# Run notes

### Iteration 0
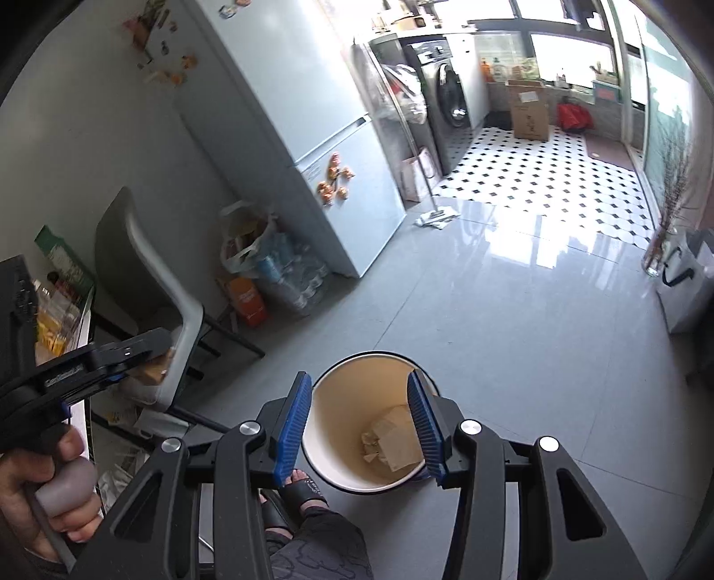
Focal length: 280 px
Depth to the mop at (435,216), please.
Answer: About 1248 millimeters from the camera.

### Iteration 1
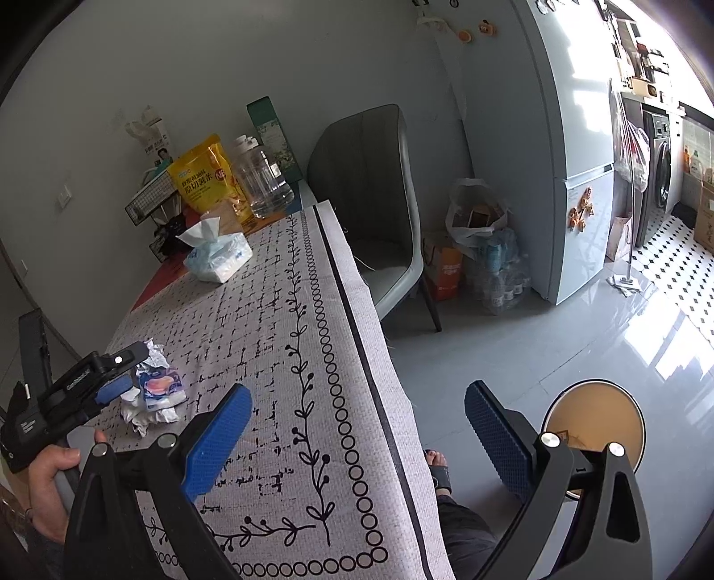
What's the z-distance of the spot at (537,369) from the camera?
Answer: It's 826 millimeters away.
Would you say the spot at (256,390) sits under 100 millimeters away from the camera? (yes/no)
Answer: No

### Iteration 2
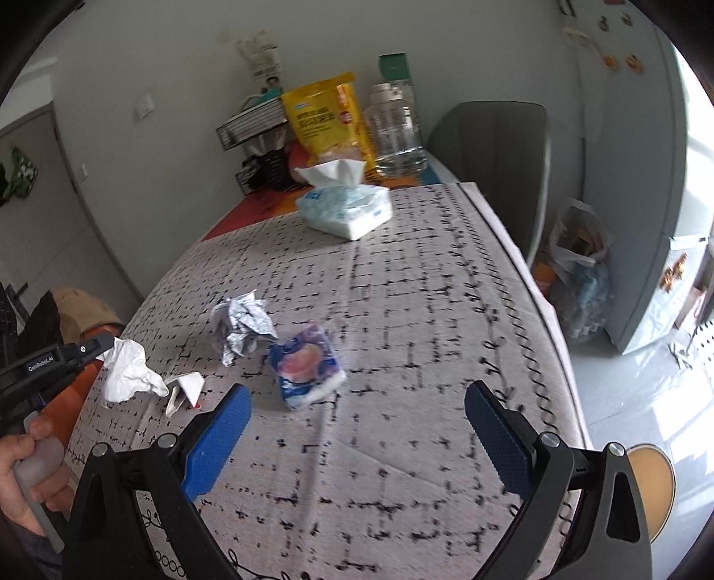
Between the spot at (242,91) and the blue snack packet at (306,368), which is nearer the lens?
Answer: Going with the blue snack packet at (306,368).

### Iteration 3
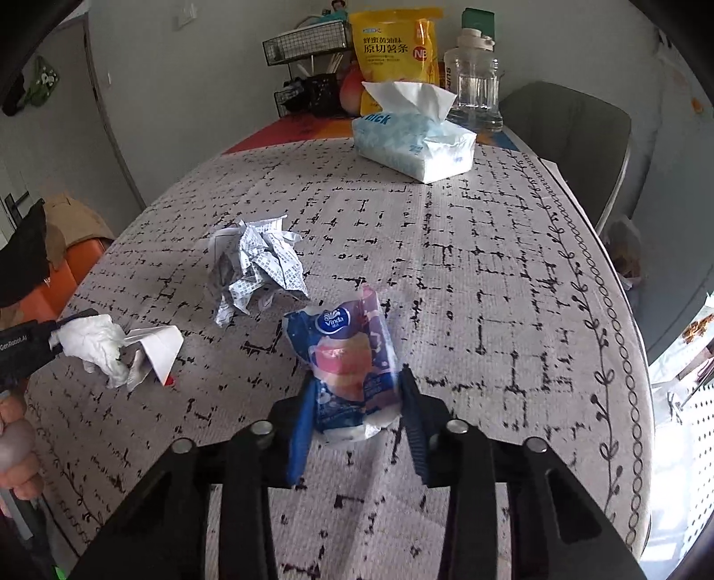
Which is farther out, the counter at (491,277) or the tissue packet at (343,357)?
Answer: The counter is further away.
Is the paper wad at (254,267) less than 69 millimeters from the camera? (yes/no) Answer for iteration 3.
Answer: No
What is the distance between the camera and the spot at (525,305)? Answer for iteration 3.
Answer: The depth is 158 millimeters.
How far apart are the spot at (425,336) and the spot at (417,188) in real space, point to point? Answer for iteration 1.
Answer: Somewhere around 640 millimeters.
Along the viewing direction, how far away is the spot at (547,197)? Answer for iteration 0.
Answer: Around 1071 millimeters.
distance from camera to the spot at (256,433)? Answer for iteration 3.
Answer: The depth is 72 millimeters.
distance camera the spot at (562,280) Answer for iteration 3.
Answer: Close to 167 millimeters.
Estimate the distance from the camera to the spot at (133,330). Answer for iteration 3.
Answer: The camera is 161 millimeters from the spot at (133,330).
